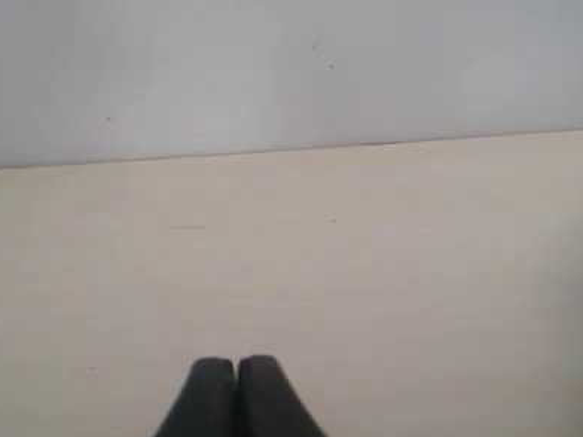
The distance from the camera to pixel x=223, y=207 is 62.0 centimeters.
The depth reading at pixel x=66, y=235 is 58.6 centimeters.
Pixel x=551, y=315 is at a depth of 48.9 centimeters.
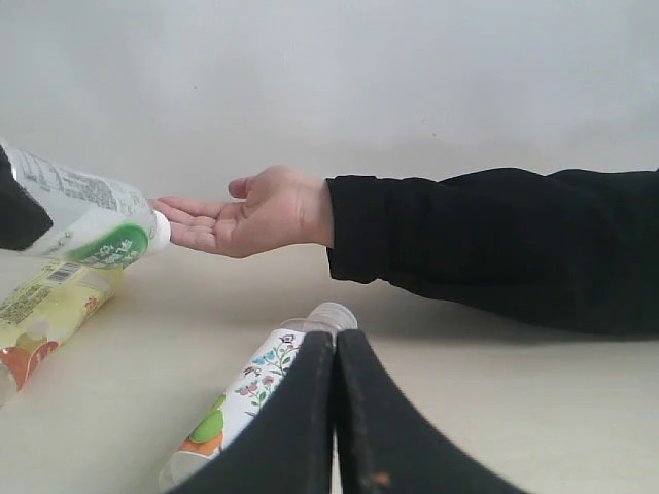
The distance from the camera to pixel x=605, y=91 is 63.1 centimeters.
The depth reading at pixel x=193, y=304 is 51.9 centimeters.
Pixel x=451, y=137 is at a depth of 67.1 centimeters.
